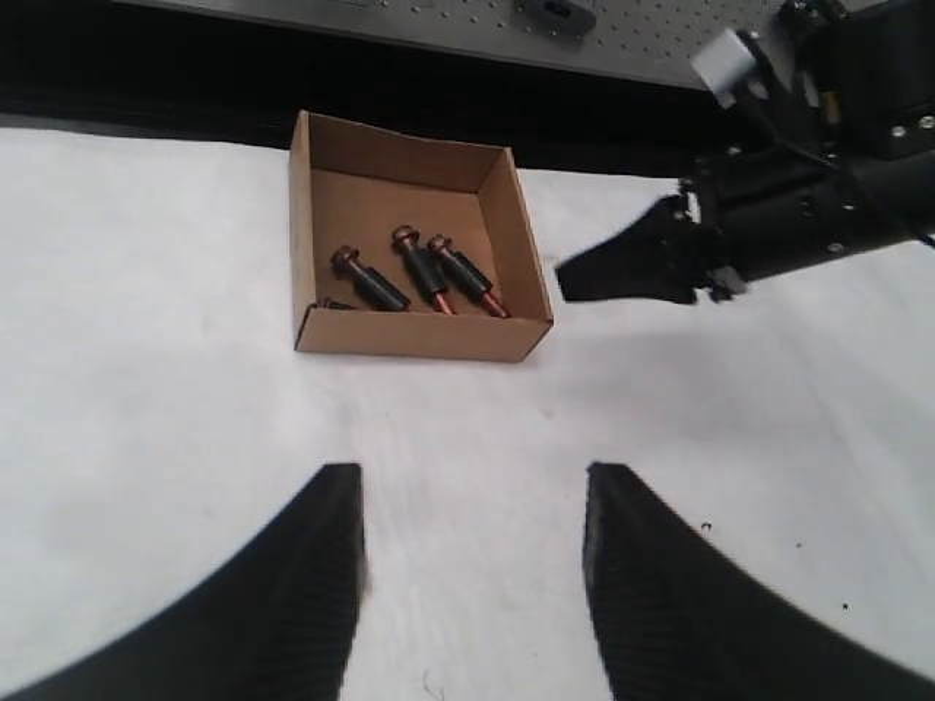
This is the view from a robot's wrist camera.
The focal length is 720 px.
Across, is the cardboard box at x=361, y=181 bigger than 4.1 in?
yes
